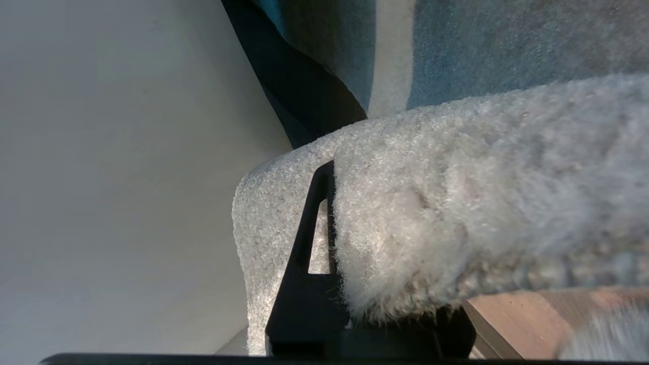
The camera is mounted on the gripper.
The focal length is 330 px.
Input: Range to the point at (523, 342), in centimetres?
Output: 52.7 centimetres
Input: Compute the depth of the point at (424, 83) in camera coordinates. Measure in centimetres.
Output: 29.6 centimetres
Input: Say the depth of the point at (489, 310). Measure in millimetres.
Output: 557 millimetres
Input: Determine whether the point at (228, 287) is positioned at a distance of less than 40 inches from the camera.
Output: yes
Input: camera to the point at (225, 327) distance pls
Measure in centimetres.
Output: 63.3 centimetres
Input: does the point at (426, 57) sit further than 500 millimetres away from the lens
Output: no
